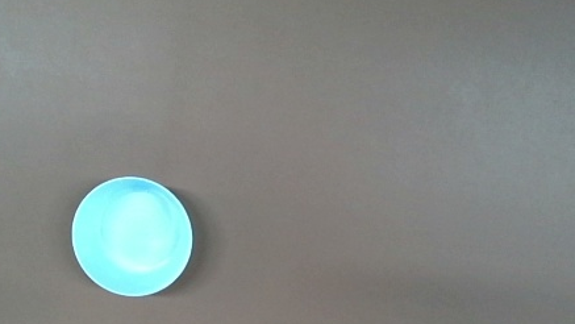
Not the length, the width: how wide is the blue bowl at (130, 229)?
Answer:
11.9 centimeters
